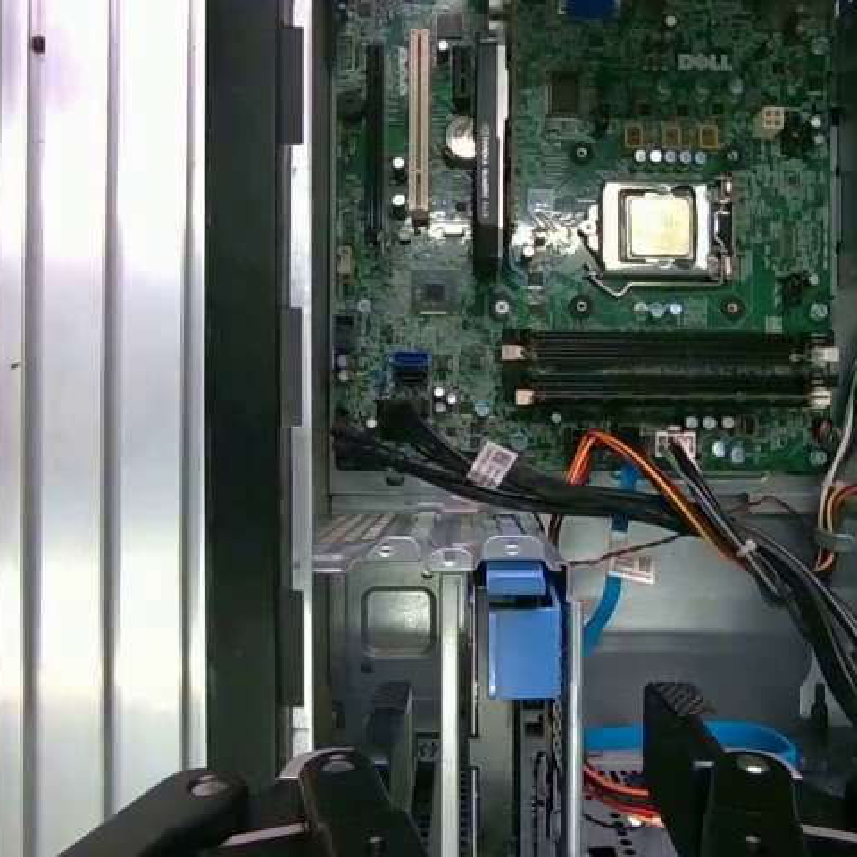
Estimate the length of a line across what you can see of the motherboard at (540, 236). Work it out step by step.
Real size ≈ 24.5 cm
Endpoints: (338, 236), (829, 236)
Apparent size = 829 - 338 = 491 px
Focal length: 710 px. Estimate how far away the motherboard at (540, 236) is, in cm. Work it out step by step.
Depth = focal length * real size / apparent size = 710 * 24.5 / 491 = 35.4 cm
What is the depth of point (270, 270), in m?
0.187
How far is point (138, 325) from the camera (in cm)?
36.1
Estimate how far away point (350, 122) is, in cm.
34.4
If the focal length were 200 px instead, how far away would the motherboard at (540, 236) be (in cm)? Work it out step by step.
Depth = focal length * real size / apparent size = 200 * 24.5 / 491 = 10.0 cm
